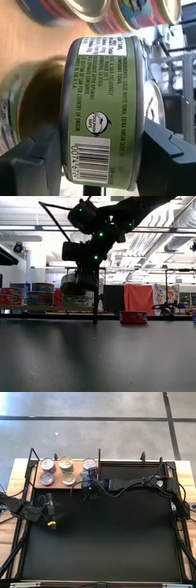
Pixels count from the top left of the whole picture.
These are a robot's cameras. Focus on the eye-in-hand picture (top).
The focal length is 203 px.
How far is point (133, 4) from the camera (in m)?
0.192
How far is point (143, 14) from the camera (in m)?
0.195
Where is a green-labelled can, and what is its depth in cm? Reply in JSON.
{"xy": [102, 90], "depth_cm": 7.8}
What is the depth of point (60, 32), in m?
0.196
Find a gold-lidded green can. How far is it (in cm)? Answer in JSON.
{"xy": [24, 109], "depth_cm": 12.0}
